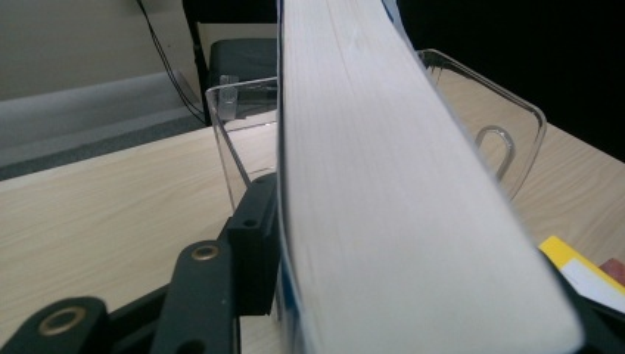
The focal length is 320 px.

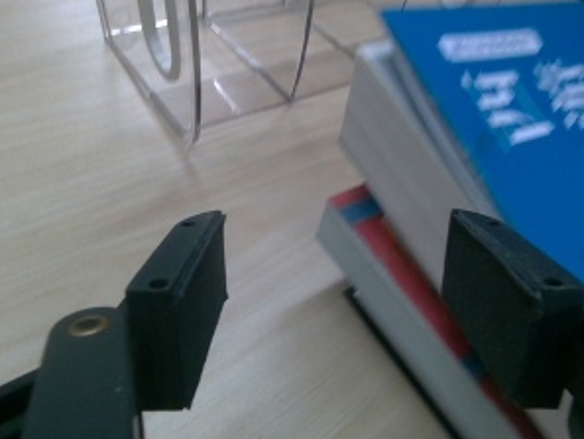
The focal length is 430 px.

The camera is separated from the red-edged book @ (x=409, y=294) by 142 mm.
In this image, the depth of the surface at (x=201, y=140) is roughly 250 mm.
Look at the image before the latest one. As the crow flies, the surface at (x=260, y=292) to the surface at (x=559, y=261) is 250 mm.
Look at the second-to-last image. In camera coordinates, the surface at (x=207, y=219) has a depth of 338 mm.
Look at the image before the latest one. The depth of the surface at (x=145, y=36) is 1252 mm.
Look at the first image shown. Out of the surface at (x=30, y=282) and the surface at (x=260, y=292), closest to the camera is the surface at (x=260, y=292).
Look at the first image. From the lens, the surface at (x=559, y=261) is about 231 mm away.
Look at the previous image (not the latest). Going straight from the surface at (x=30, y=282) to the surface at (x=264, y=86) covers 267 mm.
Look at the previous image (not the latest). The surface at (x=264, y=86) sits 276 mm from the camera.
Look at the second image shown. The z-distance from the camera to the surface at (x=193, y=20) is 172 mm.
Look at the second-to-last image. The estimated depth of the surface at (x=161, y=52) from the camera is 1313 mm.
